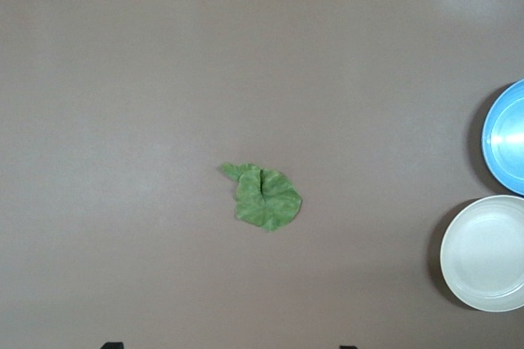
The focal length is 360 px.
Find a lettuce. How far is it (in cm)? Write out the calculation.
Position in the image: (263, 196)
Edge pixels: (249, 222), (267, 169)
Size in pixels = √((267 - 249)² + (222 - 169)²) = 56 px
Real size ≈ 9.6 cm
Distance = focal length · real size / size in pixels = 360 · 9.6 / 56 = 61.7 cm
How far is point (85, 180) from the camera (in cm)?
63.4
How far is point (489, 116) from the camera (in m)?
0.588
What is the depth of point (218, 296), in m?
0.646
